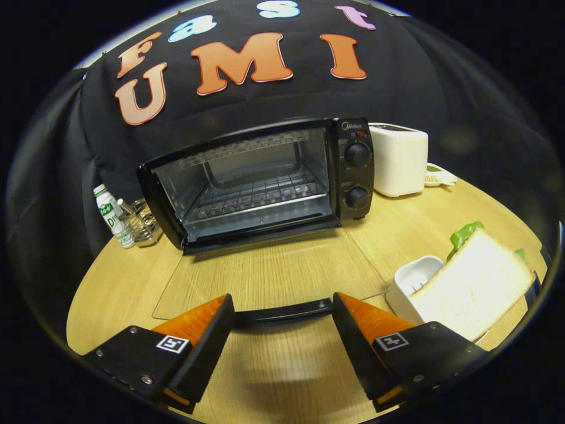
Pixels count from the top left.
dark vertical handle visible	false
pixel of the white toaster	399,159
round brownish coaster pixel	not in frame
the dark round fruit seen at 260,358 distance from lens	dark round fruit not found
black toaster oven in frame	true
small dish pixel	438,175
